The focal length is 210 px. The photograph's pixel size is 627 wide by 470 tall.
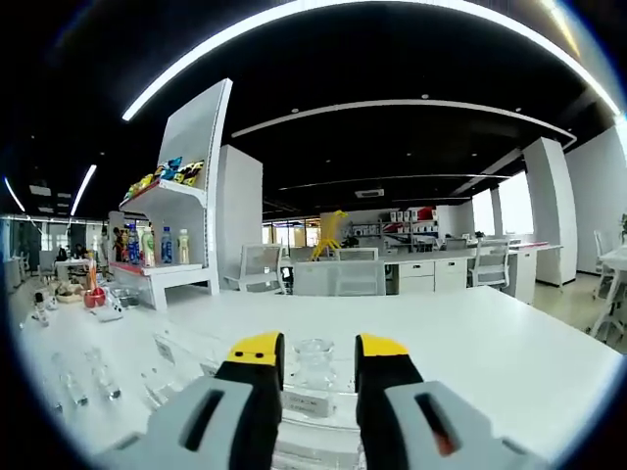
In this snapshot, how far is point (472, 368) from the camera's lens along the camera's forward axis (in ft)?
0.80

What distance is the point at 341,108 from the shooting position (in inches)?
91.16

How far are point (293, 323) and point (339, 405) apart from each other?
0.47 m

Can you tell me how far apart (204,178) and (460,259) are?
2408 mm

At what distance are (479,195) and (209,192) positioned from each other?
6579mm

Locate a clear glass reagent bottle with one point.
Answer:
(314,360)

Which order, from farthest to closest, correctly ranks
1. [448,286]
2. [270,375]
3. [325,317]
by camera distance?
[448,286] → [325,317] → [270,375]

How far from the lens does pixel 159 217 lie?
0.98 m

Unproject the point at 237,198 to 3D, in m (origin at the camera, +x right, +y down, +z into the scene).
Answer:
(-1.335, -0.599, 3.030)

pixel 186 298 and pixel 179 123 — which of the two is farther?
pixel 179 123

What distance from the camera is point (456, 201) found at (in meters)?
4.99

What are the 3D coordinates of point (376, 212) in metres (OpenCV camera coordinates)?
(1.429, -0.606, 5.242)

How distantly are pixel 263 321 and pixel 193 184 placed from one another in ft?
2.63

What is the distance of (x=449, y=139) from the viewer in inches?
113.92

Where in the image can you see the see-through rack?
[186,357]

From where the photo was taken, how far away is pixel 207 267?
2.989ft

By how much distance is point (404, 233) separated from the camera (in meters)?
5.06

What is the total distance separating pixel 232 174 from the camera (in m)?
2.93

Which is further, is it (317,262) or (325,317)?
(317,262)
